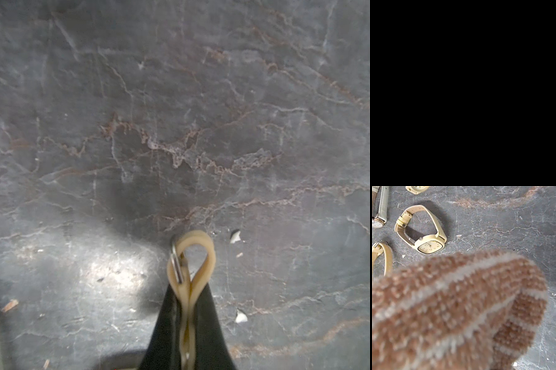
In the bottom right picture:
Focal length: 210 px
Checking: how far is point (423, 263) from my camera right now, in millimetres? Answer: about 68 millimeters
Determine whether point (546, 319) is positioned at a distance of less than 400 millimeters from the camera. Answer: yes
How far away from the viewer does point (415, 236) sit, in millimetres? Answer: about 287 millimeters
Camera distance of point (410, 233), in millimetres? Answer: about 289 millimeters
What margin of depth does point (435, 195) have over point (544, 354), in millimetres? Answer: about 45 millimeters
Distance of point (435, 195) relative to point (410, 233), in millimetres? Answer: about 61 millimeters
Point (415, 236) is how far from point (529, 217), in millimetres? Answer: about 150 millimeters
